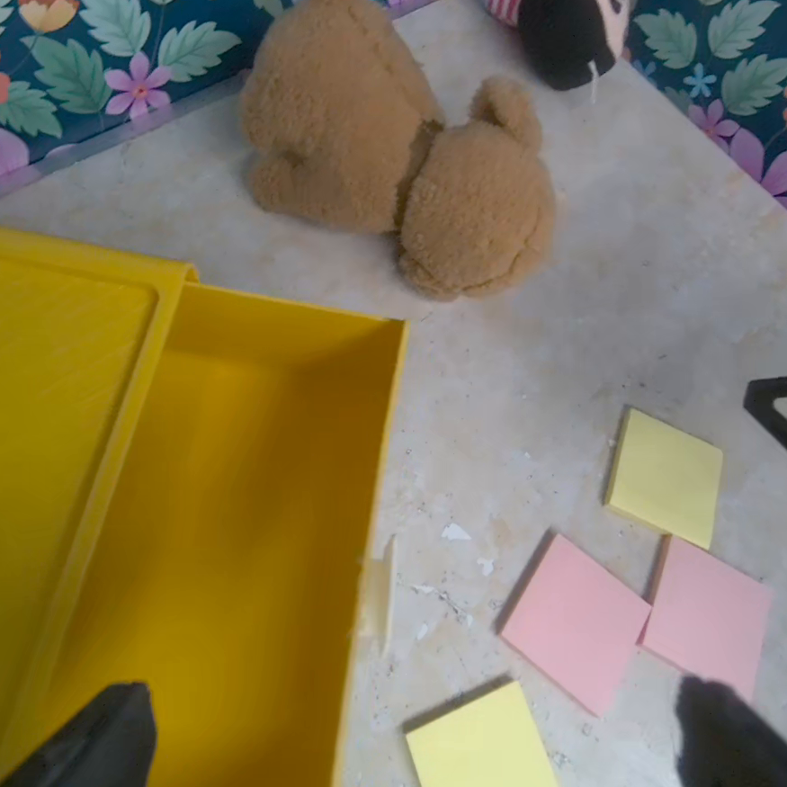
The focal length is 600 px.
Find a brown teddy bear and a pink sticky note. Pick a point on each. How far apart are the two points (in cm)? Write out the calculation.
Brown teddy bear: at (361, 163), depth ≈ 41.5 cm
Pink sticky note: at (576, 617), depth ≈ 40.2 cm
Offset across the image ≈ 32.3 cm
Depth offset = 41.5 - 40.2 = 1.3 cm
Straight-line distance = sqrt(offset across the image^2 + depth offset^2) = sqrt(32.3^2 + 1.3^2) = 32.3 cm
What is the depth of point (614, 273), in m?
0.534
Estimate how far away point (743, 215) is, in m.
0.590
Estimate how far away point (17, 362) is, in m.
0.195
